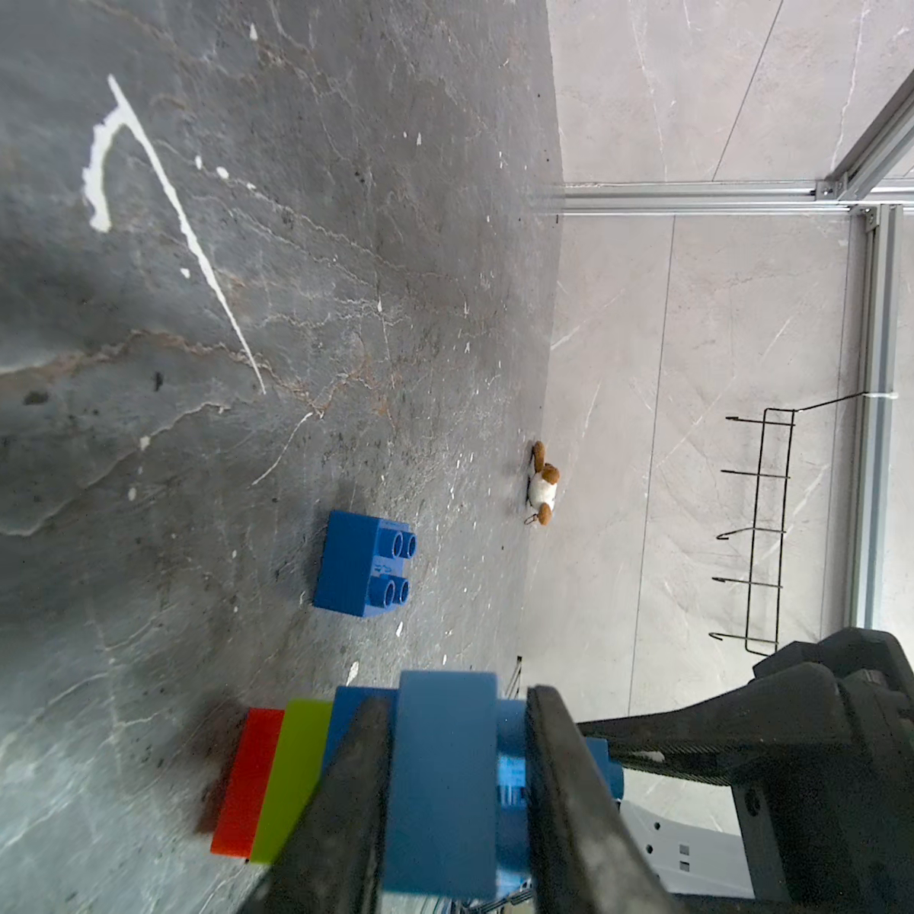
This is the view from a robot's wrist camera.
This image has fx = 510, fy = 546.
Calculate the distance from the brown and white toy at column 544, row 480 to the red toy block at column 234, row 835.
around 23.4 inches
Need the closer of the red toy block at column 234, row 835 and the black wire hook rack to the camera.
the red toy block
